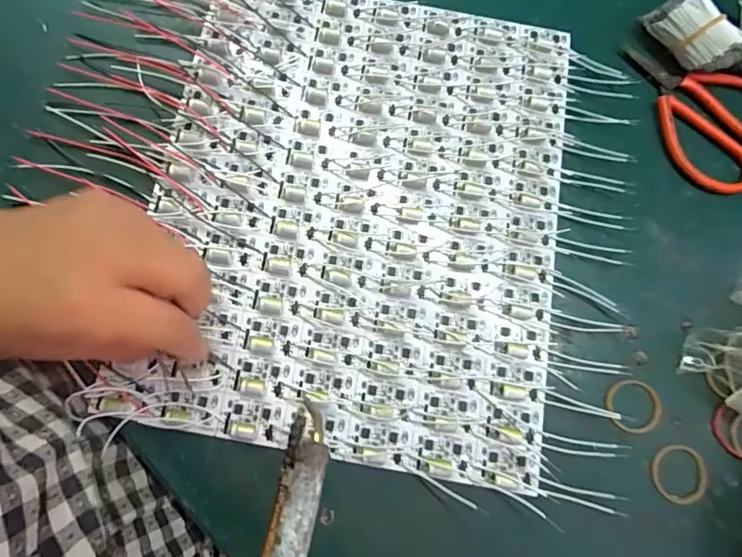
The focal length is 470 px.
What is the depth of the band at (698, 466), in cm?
25.2
